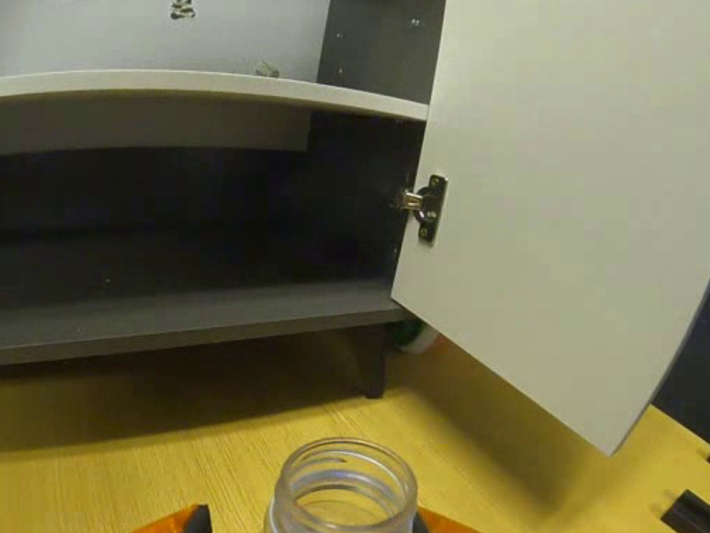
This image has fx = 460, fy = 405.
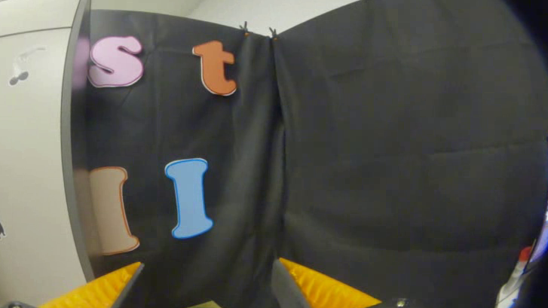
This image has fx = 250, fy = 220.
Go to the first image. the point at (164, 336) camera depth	0.27 meters.
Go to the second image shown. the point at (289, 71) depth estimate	1.03 meters.
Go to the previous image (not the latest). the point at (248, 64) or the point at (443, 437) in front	The point at (443, 437).
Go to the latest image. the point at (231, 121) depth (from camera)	0.91 meters.
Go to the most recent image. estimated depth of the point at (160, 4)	1.69 meters.
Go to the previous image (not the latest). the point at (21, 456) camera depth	0.26 meters.
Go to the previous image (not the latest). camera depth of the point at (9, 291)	0.29 meters.
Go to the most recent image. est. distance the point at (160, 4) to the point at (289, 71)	1.71 meters.
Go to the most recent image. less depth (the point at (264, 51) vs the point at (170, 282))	The point at (170, 282).
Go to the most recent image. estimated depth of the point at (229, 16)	1.51 meters.
